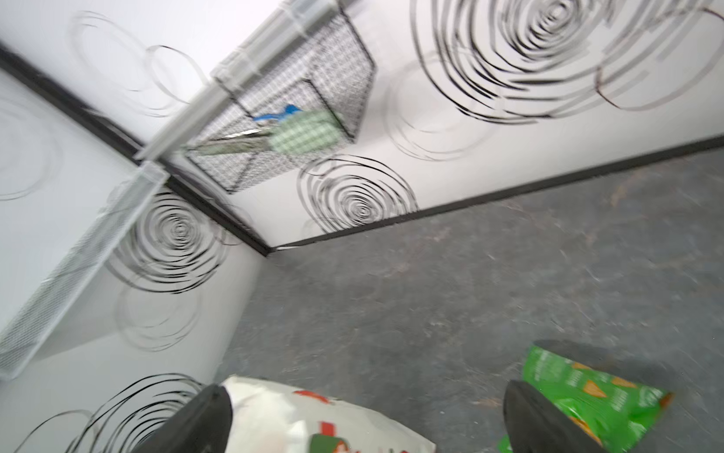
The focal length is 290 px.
What is the depth value of the green snack packet at x=592, y=400? (in inches) Answer in a sentence.

It's about 10.9 inches away.

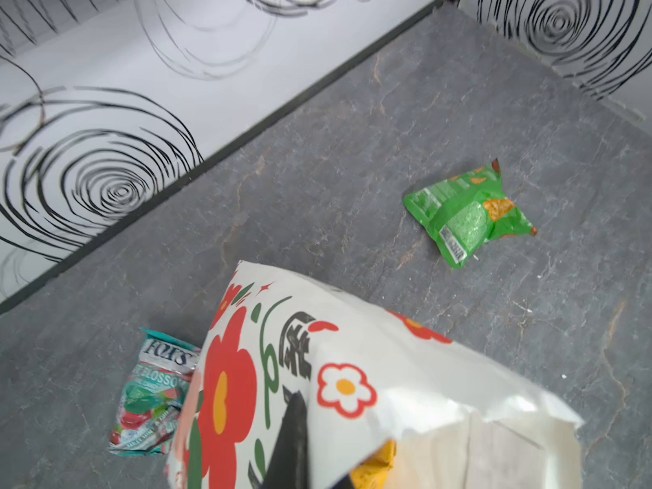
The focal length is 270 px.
What is the depth value of the teal-white packet at x=150, y=401? (in inches) Answer in a sentence.

It's about 12.0 inches away.

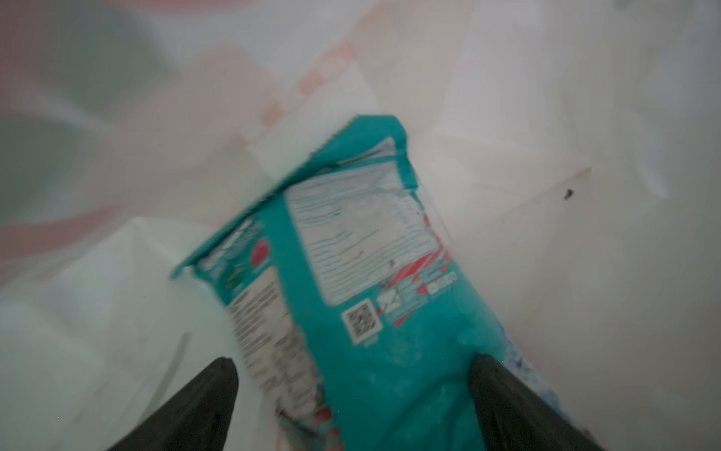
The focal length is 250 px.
What is the depth value of the spot at pixel x=645, y=169? (in inches) Answer in a sentence.

It's about 4.2 inches away.

